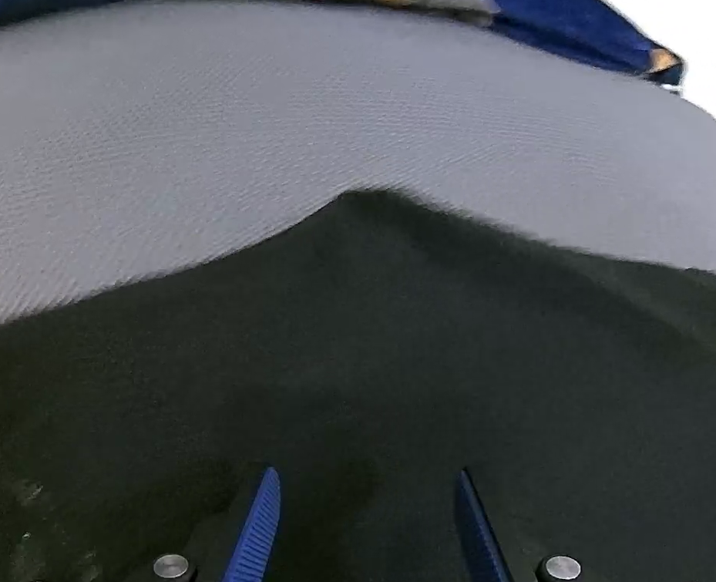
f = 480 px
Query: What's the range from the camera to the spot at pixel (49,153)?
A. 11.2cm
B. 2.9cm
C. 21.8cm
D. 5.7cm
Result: C
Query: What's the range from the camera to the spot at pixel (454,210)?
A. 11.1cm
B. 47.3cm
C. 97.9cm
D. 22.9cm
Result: D
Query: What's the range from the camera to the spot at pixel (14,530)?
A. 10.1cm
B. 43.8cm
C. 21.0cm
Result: A
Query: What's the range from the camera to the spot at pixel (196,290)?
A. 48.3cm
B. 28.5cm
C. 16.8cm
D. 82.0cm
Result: C
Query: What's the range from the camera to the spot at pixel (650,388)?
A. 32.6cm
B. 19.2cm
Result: B
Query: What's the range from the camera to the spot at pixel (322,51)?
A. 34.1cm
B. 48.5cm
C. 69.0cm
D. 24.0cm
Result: A
